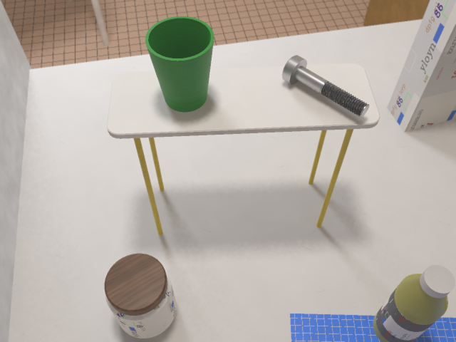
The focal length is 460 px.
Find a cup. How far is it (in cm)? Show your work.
Pixel: (185, 73)
Edges: (179, 16), (179, 111)
Apparent size = 111 − 16 = 95 px
True size ≈ 9.5 cm
Depth = focal length × true size ÷ apparent size = 460 × 9.5 ÷ 95 = 46.0 cm
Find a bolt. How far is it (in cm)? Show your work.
Pixel: (321, 85)
Edges: (285, 64), (366, 110)
Apparent size = √((366 − 285)² + (110 − 64)²) = 93 px
True size ≈ 9.8 cm
Depth = focal length × true size ÷ apparent size = 460 × 9.8 ÷ 93 = 48.5 cm
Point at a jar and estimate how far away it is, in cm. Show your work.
Pixel: (140, 295)
Edges: (108, 304), (172, 287)
Apparent size = √((172 − 108)² + (304 − 287)²) = 66 px
True size ≈ 7.4 cm
Depth = focal length × true size ÷ apparent size = 460 × 7.4 ÷ 66 = 51.6 cm
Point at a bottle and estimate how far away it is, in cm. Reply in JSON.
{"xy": [414, 305], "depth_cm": 48.4}
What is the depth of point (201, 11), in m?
2.112
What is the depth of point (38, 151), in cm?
75.8
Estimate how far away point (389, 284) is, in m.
0.625
